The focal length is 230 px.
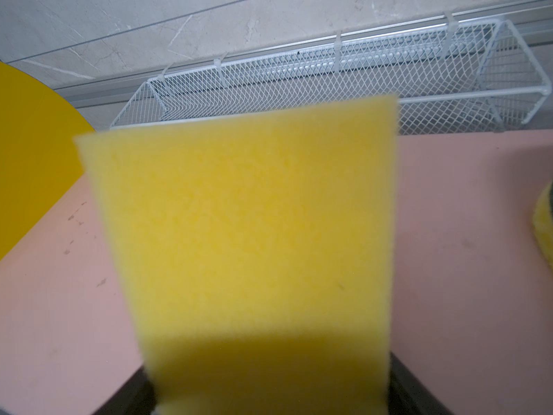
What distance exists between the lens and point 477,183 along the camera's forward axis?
0.436 feet

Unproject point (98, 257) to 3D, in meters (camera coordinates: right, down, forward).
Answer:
(-0.123, 0.032, 0.160)

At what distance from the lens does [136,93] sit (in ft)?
1.021

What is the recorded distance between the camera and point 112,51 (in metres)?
0.337

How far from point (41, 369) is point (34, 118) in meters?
0.183

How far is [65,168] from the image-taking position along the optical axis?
216 mm

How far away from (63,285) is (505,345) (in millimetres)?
237

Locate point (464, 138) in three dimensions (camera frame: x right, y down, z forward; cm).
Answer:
(12.5, -4.2, 15.4)

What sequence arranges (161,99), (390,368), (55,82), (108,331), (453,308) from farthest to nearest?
(55,82)
(161,99)
(108,331)
(453,308)
(390,368)

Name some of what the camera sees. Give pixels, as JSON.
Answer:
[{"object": "plain yellow sponge", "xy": [244, 233]}, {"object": "white mesh basket", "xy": [423, 72]}]

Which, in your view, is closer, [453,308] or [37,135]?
[453,308]

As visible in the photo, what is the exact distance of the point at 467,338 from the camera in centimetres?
9.3

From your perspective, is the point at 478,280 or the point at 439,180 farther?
the point at 439,180

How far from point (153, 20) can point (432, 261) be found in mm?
375

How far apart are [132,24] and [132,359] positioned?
14.22 inches

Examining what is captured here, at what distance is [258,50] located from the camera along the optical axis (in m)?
0.276

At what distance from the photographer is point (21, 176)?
188 millimetres

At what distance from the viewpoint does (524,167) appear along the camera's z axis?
132 millimetres
